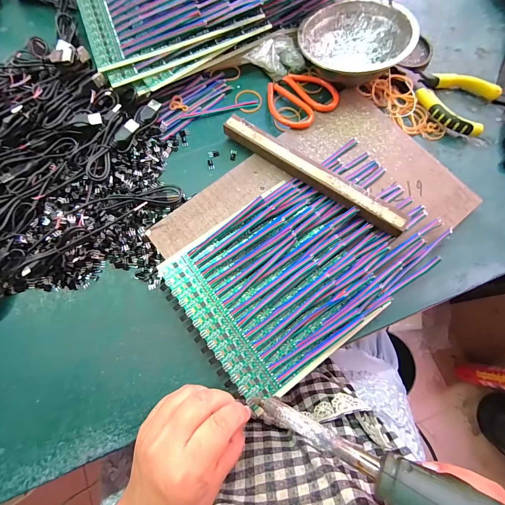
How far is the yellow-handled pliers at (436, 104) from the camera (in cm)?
33.6
